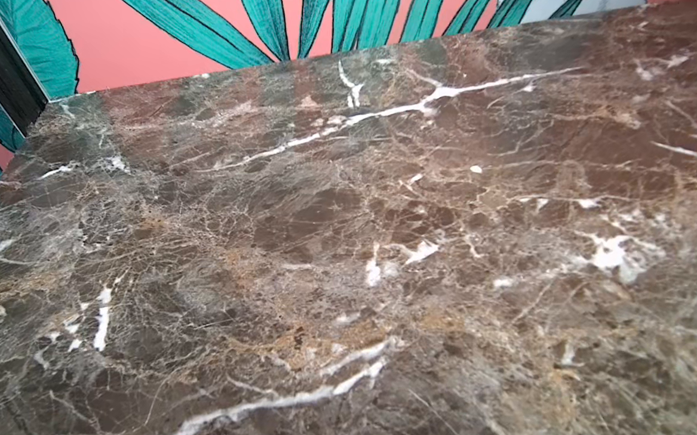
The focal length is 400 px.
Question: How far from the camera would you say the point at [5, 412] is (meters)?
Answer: about 0.169 m

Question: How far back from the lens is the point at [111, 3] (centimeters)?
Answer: about 36.3 cm

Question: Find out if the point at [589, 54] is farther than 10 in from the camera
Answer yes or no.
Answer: yes

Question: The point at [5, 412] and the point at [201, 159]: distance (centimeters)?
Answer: about 18.5 cm

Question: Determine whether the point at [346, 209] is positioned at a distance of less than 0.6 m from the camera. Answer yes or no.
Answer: yes

